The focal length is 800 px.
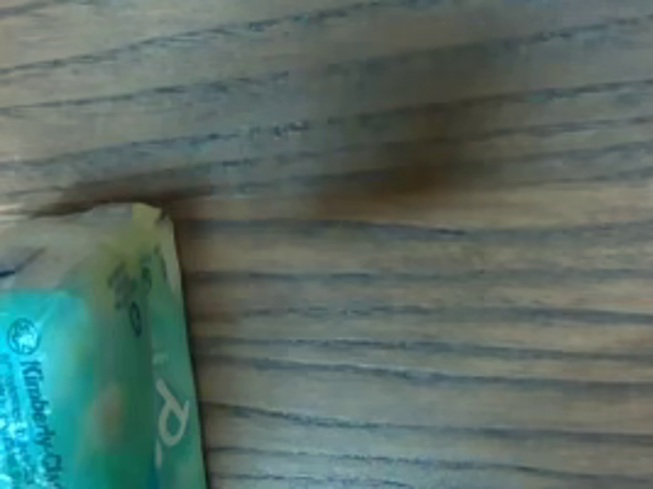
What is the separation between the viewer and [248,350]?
0.140 m

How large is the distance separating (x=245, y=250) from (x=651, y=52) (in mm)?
70

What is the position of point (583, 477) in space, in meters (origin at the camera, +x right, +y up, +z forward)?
(0.044, -0.041, 0.142)

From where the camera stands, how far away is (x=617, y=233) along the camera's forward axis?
0.131 metres

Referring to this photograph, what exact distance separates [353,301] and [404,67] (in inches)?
1.56

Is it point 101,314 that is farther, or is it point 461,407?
point 461,407

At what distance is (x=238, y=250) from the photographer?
0.445 feet

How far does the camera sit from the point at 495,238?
0.133 m

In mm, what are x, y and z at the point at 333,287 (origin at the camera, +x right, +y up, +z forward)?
(1, -7, 136)

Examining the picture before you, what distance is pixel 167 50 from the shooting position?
0.420ft

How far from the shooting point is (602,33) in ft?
0.406

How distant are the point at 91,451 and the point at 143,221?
43 mm

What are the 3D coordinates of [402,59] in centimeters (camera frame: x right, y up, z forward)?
(1.1, 2.9, 12.6)

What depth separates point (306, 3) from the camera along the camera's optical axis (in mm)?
125

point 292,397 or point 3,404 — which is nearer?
point 3,404

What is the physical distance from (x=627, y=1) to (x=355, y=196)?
0.049 meters

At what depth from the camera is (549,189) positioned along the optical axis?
5.12 inches

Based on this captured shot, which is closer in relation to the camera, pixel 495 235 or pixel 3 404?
pixel 3 404

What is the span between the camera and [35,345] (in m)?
0.086

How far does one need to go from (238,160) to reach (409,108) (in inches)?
1.14

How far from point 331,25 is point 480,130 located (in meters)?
0.029
